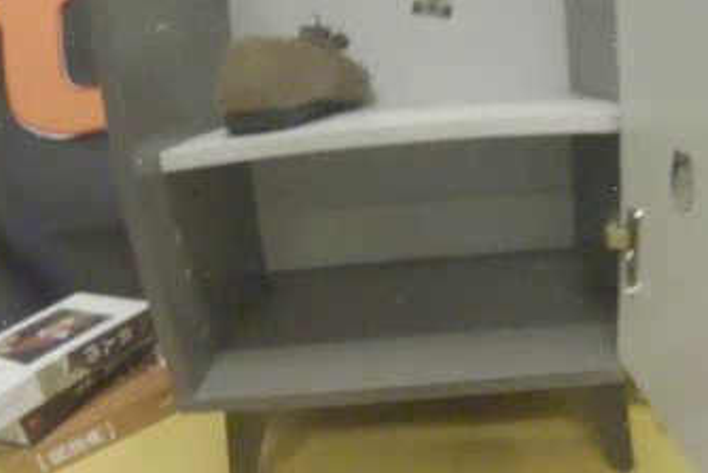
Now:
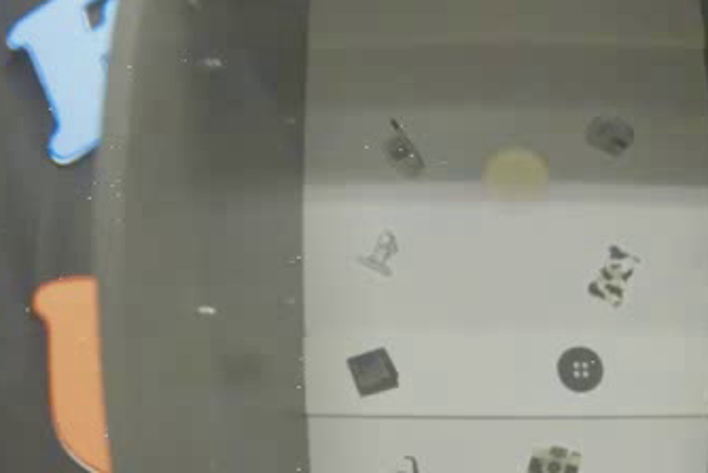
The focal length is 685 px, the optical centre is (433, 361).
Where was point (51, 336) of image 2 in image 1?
[5, 35]
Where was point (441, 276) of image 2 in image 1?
out of view
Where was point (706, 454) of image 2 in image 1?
[558, 5]
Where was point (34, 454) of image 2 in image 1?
out of view
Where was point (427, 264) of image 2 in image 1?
out of view
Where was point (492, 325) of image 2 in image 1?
out of view
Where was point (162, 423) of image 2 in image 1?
out of view
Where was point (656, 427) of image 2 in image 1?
out of view
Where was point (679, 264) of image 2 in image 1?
out of view
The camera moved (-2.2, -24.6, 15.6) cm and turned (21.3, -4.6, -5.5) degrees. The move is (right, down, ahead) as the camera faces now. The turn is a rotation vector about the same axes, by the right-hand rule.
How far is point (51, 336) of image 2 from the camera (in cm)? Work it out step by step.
In image 1: (5, 35)
Lens distortion: too large to triangulate
Estimated depth: about 76.6 cm
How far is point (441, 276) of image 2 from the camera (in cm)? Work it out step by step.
In image 1: out of view, so can't triangulate
Estimated depth: about 54.2 cm
